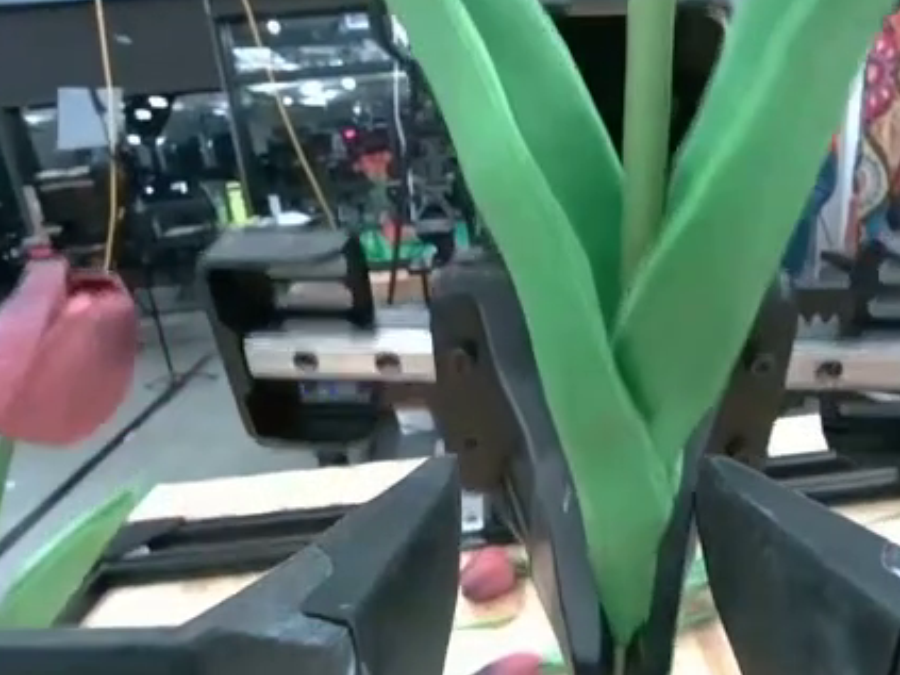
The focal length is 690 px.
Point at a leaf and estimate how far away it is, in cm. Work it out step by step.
Position in the image: (52, 575)
Endpoints: (47, 544), (88, 574)
Span in the image = √((88 - 47)² + (574 - 544)²) = 51 px
True span ≈ 1.4 cm
Distance = focal length · true span / span in the image = 690 · 1.4 / 51 = 18.9 cm
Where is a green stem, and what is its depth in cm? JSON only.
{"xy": [643, 109], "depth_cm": 8.0}
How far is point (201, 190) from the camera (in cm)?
411.0
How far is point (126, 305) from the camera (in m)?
0.169
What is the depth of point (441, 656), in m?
0.092
